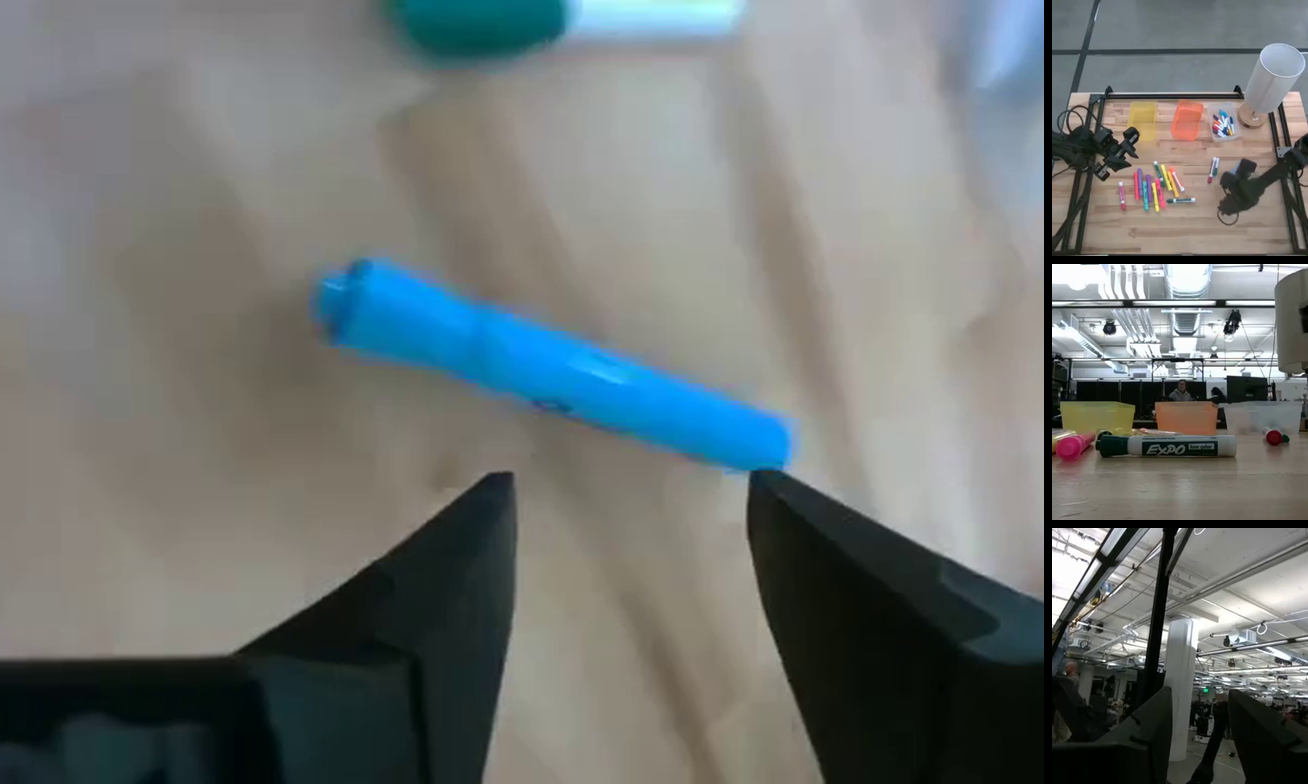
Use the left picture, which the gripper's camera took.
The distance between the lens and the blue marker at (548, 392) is 6 inches.
